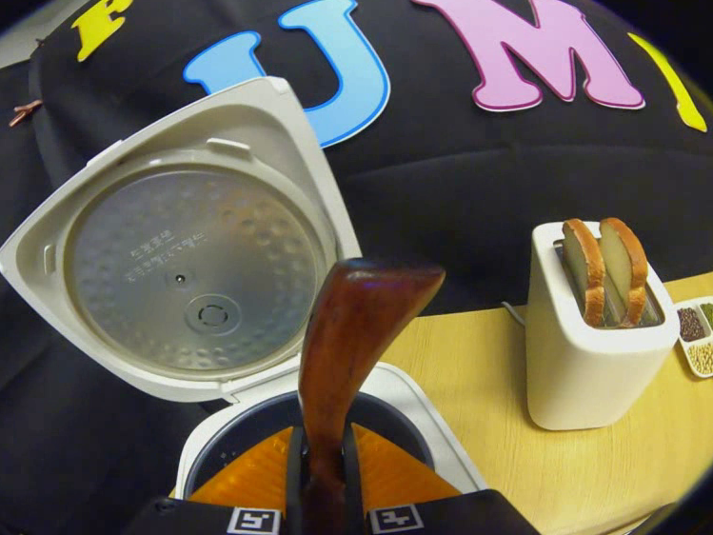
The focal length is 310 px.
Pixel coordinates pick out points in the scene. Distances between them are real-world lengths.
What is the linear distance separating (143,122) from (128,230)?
16.16 inches

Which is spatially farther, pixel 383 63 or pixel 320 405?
pixel 383 63

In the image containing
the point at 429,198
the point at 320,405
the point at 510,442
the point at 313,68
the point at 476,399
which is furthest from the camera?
the point at 429,198

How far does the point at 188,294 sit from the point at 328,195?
0.11 m

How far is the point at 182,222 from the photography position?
148mm

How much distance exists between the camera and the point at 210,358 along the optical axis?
0.682 feet

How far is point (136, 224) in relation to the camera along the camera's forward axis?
0.14 metres

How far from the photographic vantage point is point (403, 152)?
44.2 centimetres

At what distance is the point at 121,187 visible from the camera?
121mm

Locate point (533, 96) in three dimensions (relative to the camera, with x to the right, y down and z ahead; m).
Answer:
(0.283, -0.302, 0.338)

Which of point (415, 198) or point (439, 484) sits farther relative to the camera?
point (415, 198)

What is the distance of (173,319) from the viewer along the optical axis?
0.587 ft

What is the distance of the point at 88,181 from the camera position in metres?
0.11

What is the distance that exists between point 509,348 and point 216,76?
63.1 centimetres

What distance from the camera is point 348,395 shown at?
3.88 inches

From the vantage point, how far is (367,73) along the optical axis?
37.1 cm

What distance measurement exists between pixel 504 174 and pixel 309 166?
400mm

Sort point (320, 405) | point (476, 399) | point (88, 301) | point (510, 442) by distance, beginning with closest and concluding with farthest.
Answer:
point (320, 405) → point (88, 301) → point (510, 442) → point (476, 399)

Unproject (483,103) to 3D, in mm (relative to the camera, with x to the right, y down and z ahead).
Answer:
(200, -284, 372)

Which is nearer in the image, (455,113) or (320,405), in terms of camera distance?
(320,405)

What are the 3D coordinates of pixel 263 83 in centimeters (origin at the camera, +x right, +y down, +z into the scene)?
(-4.0, -10.2, 11.7)

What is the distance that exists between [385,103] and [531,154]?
9.57 inches

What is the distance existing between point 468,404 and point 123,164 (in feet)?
1.36
